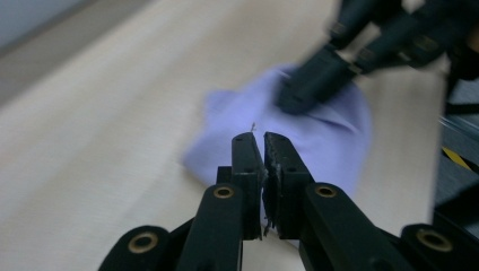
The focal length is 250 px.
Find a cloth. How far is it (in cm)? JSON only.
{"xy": [328, 132], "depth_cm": 14.7}
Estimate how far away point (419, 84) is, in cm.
21.2
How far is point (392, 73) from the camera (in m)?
0.21
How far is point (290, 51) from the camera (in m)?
0.20
